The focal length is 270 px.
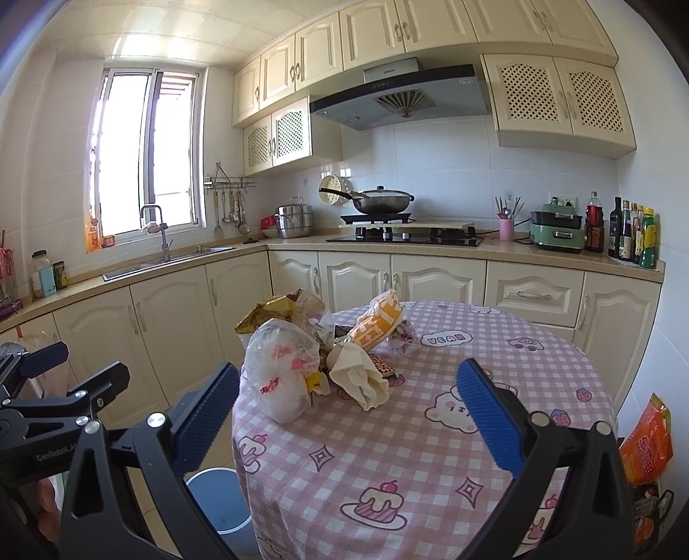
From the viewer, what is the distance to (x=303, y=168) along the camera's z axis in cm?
190.1

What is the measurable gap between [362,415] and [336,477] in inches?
3.60

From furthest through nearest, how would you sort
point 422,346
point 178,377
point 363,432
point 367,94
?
point 178,377 → point 367,94 → point 422,346 → point 363,432

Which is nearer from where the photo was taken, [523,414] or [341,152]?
[523,414]

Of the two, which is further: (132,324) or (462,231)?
(462,231)

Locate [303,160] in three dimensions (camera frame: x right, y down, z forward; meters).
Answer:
(-0.298, -0.871, 1.633)

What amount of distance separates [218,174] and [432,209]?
1577 mm

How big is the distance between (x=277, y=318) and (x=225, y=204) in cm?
188.4

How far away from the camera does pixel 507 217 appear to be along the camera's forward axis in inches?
45.34

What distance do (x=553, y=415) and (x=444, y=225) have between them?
101.0 centimetres

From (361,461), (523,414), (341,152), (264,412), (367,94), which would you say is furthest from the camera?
(341,152)

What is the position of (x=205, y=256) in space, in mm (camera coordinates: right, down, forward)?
(-729, -163, 1218)

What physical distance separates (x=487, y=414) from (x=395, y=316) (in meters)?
0.298

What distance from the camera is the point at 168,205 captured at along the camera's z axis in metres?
1.586

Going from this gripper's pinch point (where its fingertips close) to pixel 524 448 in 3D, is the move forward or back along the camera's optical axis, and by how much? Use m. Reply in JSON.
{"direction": "back", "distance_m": 0.071}

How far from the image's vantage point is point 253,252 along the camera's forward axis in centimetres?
148.6

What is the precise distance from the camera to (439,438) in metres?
0.232

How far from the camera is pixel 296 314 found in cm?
32.0

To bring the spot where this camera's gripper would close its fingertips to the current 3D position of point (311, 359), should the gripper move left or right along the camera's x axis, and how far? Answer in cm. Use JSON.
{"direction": "left", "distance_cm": 4.1}

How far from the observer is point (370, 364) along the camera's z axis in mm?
296

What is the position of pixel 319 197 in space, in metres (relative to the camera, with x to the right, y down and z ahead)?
(-0.209, -0.691, 1.925)

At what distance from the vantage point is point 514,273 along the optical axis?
836 millimetres

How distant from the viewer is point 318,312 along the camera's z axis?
0.359 metres

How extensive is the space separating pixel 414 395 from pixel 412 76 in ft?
4.072

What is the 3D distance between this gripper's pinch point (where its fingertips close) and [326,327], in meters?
0.239

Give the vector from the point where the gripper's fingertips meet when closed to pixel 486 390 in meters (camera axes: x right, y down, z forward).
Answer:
(0.053, 0.003, -0.042)

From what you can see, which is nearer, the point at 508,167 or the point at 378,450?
the point at 378,450
